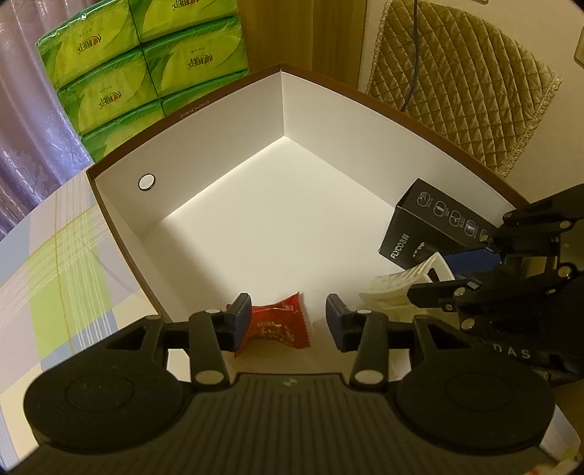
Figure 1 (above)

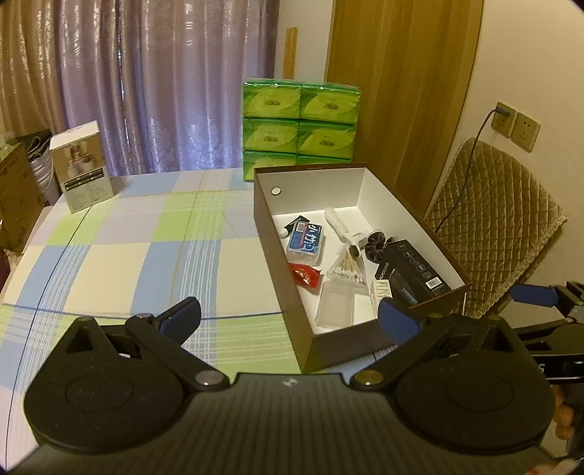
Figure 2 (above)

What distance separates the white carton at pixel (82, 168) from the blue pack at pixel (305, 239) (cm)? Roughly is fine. 54 cm.
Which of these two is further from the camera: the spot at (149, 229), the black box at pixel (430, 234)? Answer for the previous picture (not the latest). The spot at (149, 229).
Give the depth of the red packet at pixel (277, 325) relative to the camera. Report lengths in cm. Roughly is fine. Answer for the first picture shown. 22 cm.
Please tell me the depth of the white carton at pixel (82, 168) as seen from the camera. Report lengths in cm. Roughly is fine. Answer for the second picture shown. 49 cm.
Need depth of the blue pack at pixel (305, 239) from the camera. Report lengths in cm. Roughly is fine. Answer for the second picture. 49 cm.
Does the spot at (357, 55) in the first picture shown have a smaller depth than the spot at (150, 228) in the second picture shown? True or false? False.
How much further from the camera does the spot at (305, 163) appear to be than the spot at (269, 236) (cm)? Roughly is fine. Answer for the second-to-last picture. 5 cm.
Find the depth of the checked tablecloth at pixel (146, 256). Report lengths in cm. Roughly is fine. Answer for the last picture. 46 cm.
